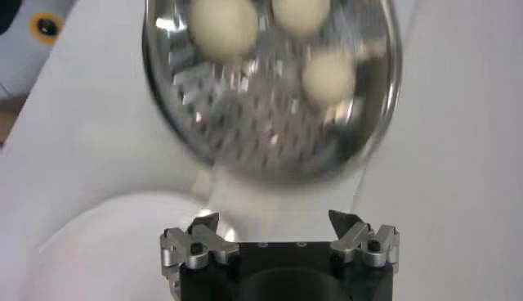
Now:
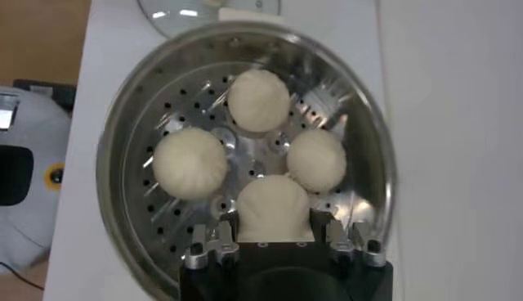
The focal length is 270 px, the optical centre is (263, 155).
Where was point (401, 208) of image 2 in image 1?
[367, 174]
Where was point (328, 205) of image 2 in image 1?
[323, 121]
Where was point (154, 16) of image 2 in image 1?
out of view
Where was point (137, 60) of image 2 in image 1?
out of view
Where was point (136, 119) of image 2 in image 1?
out of view
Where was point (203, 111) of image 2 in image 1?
out of view
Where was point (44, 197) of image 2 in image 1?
[23, 44]
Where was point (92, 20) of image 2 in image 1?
out of view
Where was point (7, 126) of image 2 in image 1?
out of view
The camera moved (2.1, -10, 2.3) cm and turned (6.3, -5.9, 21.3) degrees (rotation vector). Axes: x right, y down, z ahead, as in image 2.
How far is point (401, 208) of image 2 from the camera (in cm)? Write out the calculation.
Match in image 1: (367, 174)
Lens distortion: small
Without the rotation = (367, 174) rotated by (-6.3, 5.9, -21.3) degrees = (406, 158)
Disparity in y = 158 - 208 = -50 px
Pixels from centre = 158 - 155 = 3 px
Depth = (focal length * move down - pixels from centre * move ahead) / disparity = (270 * (-10) - 3 * 2.3) / (-50) = (-2700 - 6.9) / (-50) = -2706.9 / (-50) = 54.1 cm
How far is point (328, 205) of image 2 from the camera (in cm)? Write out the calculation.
Match in image 1: (323, 121)
Lens distortion: small
Without the rotation = (323, 121) rotated by (-6.3, 5.9, -21.3) degrees = (340, 125)
Disparity in y = 125 - 205 = -80 px
Pixels from centre = 125 - 155 = -30 px
Depth = (focal length * move down - pixels from centre * move ahead) / disparity = (270 * (-10) - (-30) * 2.3) / (-80) = (-2700 - (-69)) / (-80) = -2631 / (-80) = 32.9 cm
